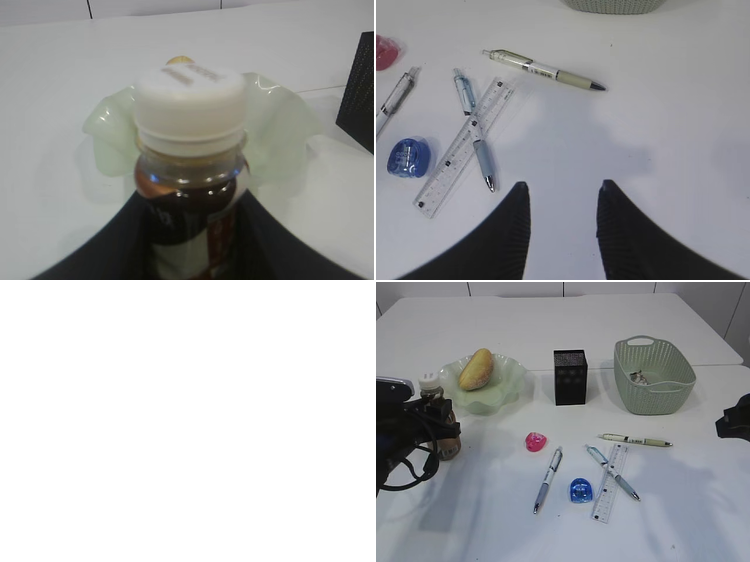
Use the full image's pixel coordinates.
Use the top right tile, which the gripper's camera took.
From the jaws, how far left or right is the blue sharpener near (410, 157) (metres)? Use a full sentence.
Lining my fingers up with the blue sharpener near (410, 157) takes a sideways move of 0.152 metres to the left.
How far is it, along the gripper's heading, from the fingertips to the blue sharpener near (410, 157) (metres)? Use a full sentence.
Moving straight along its axis, the tool tip reaches the level of the blue sharpener near (410, 157) after 0.162 metres.
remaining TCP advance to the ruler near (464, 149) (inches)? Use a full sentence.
The gripper's remaining advance to be level with the ruler near (464, 149) is 6.8 inches.
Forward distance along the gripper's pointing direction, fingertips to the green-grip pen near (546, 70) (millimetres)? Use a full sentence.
Measured along the approach axis, the fingertips are short of the green-grip pen near (546, 70) by 212 millimetres.
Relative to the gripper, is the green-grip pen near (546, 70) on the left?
Yes
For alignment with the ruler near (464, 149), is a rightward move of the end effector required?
No
